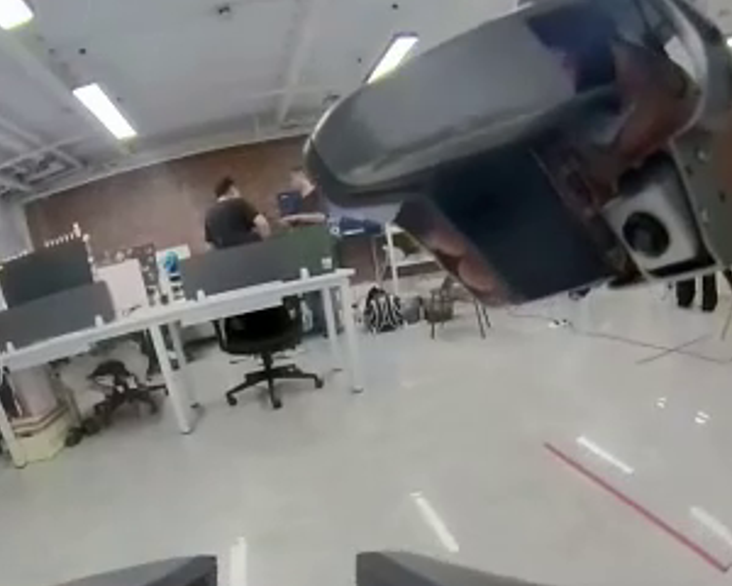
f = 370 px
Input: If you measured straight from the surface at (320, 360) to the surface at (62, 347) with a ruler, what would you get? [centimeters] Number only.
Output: 198.4
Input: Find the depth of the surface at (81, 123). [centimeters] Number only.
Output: 321.7
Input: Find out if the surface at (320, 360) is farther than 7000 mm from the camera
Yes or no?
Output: No
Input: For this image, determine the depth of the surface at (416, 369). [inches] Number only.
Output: 103.3
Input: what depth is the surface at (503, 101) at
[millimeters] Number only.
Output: 92
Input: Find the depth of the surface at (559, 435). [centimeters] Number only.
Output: 157.1
